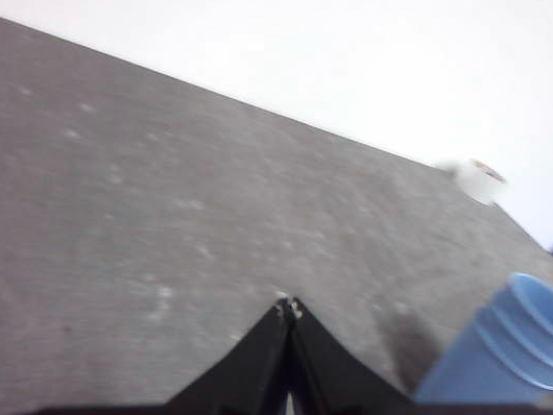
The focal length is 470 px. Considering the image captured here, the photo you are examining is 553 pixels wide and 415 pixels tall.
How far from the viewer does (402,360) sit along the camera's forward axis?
0.47 meters

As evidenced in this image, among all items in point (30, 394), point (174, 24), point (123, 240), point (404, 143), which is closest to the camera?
point (30, 394)

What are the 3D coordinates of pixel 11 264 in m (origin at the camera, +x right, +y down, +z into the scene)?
(-0.186, 0.040, 0.340)

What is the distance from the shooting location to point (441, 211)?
901 millimetres

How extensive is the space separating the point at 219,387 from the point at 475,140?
3.842 ft

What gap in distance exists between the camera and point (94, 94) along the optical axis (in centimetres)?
60.6

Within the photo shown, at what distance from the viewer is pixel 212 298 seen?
40.9 centimetres

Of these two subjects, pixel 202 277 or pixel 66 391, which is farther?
pixel 202 277

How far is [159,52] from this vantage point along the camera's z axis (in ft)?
2.52

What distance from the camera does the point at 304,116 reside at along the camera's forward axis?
0.94 metres

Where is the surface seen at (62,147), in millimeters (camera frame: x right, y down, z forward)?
(-214, -60, 482)

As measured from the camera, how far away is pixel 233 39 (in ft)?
2.60

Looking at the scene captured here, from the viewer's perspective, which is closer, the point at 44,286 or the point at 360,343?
the point at 44,286

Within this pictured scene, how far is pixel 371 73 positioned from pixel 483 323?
653 mm

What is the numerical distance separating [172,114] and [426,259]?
0.42 meters

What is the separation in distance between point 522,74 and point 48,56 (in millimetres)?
940

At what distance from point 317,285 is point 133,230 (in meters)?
0.20

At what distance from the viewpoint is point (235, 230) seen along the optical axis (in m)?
0.51

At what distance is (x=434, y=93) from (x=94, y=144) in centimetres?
74.0

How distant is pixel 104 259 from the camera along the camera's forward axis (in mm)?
386

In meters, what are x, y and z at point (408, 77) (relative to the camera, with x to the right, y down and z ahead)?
(0.266, -0.262, 0.958)

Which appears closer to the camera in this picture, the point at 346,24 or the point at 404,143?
the point at 346,24

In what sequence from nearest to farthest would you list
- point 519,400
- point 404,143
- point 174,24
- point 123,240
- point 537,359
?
point 537,359
point 519,400
point 123,240
point 174,24
point 404,143
